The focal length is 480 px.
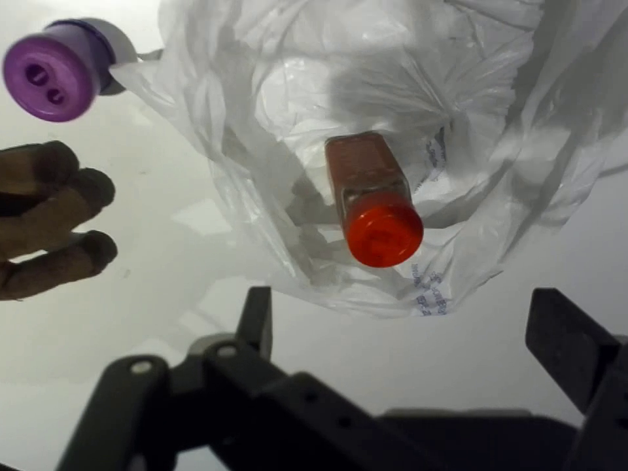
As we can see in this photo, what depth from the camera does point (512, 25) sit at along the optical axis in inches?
12.19

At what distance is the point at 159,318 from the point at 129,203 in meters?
0.119

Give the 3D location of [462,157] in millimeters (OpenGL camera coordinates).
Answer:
(110, 57, -356)

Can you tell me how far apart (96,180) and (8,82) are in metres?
0.103

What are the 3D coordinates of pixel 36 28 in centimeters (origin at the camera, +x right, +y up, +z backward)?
(-16.9, 12.6, -29.2)

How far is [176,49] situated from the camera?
257mm

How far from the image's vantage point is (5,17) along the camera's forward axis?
287mm

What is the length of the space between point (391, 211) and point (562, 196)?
0.445 feet

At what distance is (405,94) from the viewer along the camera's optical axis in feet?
1.077

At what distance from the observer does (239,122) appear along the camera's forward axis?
31.8 centimetres

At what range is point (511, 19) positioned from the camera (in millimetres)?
308

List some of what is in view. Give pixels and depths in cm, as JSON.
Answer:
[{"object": "bag", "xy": [473, 131], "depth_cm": 34.6}]

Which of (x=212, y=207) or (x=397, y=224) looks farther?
(x=212, y=207)

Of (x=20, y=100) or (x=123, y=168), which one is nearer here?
(x=20, y=100)

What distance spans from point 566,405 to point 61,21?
24.54 inches

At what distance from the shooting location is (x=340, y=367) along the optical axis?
19.33 inches

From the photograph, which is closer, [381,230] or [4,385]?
[381,230]

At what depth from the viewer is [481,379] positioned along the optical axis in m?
0.527
